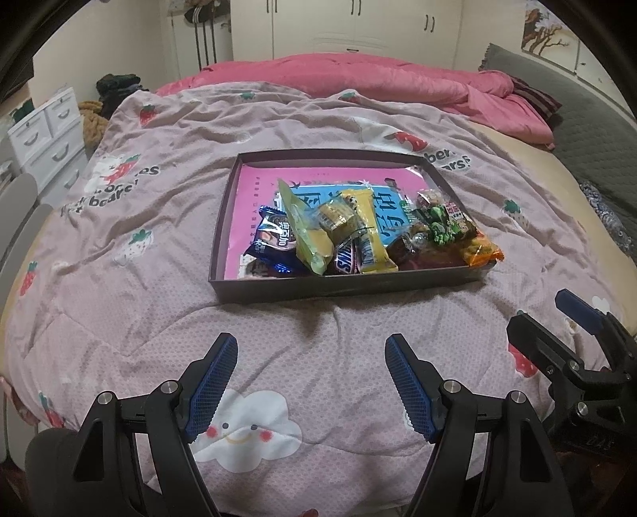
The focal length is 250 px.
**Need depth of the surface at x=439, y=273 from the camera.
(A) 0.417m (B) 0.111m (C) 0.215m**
C

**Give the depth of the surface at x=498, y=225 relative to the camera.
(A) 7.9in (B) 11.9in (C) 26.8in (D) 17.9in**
B

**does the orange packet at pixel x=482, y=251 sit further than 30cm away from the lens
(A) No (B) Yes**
A

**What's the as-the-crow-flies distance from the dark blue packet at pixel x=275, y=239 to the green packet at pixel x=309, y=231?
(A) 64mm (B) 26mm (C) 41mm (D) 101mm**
C

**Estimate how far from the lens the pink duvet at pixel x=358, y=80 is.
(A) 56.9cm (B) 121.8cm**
A

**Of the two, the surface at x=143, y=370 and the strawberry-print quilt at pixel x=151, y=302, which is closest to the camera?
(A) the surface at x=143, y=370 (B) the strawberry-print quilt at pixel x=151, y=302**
A

